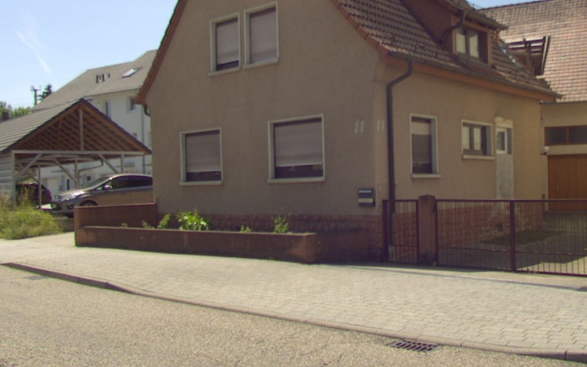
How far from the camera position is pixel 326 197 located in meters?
13.8

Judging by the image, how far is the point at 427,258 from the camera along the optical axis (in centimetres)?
1205

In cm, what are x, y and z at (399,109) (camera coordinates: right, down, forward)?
(234, -158, 1351)

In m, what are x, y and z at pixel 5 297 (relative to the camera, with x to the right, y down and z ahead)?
(-4.36, 1.69, 9.78)

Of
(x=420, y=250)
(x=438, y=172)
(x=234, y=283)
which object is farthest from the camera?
(x=438, y=172)

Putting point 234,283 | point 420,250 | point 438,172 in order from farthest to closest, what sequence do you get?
point 438,172 > point 420,250 > point 234,283

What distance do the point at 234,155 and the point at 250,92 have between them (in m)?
1.61

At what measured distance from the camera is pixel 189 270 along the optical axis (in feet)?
37.4

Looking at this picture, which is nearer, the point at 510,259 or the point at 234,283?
the point at 234,283

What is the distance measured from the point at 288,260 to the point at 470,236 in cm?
609

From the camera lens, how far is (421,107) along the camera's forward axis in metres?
14.2

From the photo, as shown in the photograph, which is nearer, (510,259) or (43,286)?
(43,286)

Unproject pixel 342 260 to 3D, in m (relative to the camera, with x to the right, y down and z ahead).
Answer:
(0.99, 1.49, 12.34)

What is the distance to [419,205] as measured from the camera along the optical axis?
12.1m

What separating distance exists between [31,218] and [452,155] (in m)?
14.3

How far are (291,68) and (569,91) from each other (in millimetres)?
15211

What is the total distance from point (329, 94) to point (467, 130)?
4.62 meters

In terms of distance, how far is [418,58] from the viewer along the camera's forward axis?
12900mm

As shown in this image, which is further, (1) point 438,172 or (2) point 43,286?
(1) point 438,172

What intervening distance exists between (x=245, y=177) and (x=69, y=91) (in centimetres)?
4869

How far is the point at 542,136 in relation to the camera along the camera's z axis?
1953 cm

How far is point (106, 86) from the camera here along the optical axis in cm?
5075

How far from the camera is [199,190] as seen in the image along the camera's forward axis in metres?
16.9
